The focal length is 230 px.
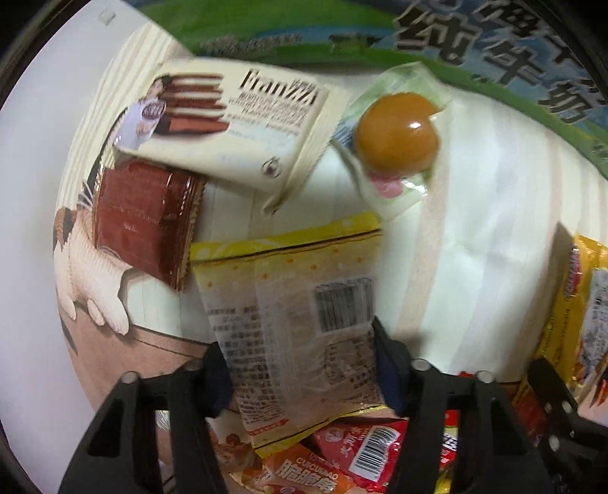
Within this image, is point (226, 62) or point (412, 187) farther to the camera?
point (412, 187)

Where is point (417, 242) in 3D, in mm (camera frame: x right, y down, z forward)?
(56, -6, 107)

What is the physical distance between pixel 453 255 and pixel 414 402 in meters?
0.076

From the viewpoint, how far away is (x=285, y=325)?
90mm

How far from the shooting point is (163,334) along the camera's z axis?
0.385 feet

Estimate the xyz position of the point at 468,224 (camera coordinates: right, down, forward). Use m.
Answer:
(0.087, -0.015, 0.102)

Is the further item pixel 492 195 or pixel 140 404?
pixel 492 195

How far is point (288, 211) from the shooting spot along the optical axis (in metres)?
0.106

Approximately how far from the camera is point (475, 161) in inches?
3.95

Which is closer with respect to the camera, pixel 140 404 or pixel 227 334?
pixel 140 404

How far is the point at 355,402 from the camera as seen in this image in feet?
0.333

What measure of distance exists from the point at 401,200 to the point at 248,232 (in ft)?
0.246

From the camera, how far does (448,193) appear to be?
0.103m

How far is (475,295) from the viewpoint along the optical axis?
10.2cm

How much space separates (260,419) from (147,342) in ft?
0.292

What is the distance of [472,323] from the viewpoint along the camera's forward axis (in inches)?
4.05

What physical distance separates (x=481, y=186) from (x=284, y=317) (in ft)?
0.411

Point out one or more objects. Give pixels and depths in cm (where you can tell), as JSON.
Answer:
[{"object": "cream Franzzi wafer box", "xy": [227, 125]}, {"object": "pale yellow snack packet", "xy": [292, 304], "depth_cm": 8.9}, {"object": "wrapped round bun", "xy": [397, 133]}, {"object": "brown wafer pack", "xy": [144, 220]}]
